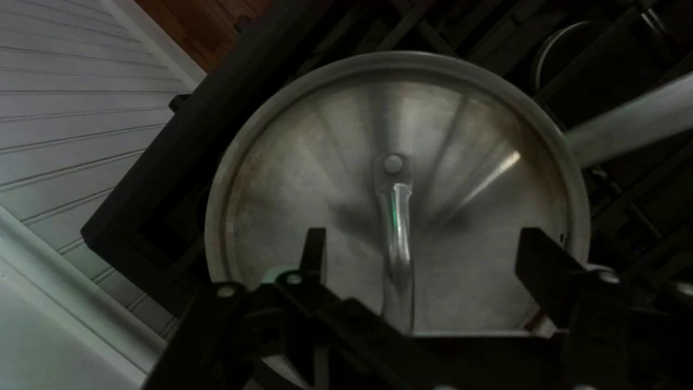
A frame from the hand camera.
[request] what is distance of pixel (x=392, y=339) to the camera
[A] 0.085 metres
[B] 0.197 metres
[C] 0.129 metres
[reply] [A]
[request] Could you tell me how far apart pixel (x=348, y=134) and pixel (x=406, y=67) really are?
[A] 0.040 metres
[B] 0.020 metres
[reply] [A]
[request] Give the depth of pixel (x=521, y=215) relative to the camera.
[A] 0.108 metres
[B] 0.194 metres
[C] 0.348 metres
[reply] [B]
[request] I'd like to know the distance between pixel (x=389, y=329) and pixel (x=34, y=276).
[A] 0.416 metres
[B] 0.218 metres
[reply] [A]
